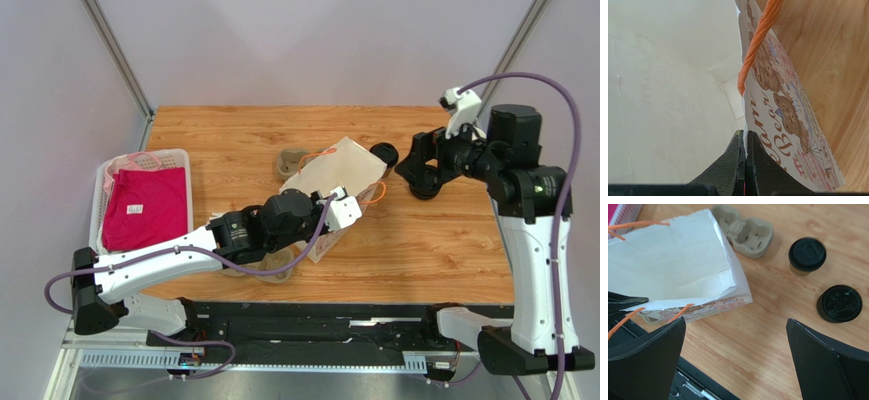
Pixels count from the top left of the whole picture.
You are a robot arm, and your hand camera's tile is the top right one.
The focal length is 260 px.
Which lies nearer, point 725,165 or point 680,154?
point 725,165

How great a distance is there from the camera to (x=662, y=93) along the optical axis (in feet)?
0.862

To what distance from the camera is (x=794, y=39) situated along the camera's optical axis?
1.428 feet

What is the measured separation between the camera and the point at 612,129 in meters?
0.202

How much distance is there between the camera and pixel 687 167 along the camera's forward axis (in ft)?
0.826

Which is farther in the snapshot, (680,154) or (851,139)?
(851,139)

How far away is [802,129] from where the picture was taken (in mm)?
229

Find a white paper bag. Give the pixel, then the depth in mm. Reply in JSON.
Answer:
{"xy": [639, 78], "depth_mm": 244}

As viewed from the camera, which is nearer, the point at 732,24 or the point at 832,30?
the point at 732,24

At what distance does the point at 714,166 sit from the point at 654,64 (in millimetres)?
198

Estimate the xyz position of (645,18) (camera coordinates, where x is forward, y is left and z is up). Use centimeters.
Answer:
(24.8, 8.7, 7.4)

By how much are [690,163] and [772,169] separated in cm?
18.2

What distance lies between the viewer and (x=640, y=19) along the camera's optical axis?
9.70 inches

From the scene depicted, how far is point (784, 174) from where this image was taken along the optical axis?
0.085 meters

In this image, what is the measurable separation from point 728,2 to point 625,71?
0.117 meters

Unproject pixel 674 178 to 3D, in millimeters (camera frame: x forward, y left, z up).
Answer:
(232, 57, -72)

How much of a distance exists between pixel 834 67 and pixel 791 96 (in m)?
0.189

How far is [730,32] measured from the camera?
30.0cm
